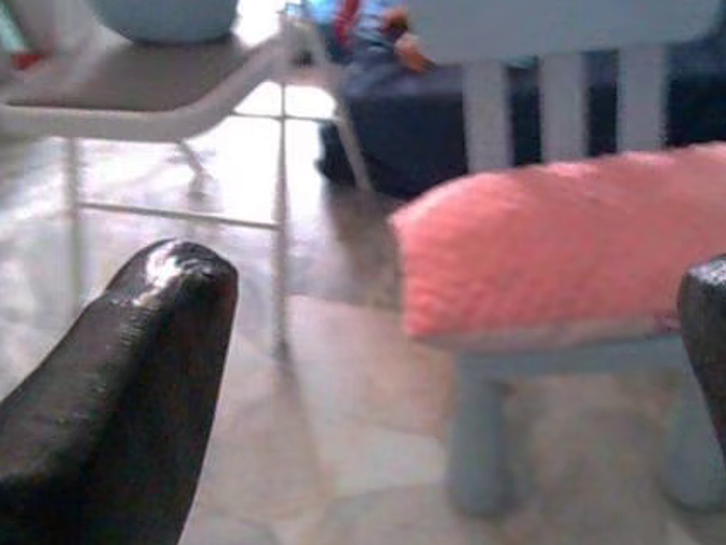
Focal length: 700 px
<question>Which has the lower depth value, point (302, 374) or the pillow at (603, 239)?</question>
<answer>It's the pillow at (603, 239).</answer>
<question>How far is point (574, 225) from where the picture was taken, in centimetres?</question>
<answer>Somewhere near 66.2 centimetres.</answer>
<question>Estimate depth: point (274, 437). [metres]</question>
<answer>About 0.994 metres.</answer>
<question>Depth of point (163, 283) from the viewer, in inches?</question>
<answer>Roughly 3.4 inches.</answer>
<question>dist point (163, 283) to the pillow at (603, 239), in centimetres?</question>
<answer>Estimated: 61.6 centimetres.</answer>
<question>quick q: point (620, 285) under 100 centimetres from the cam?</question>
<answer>yes</answer>
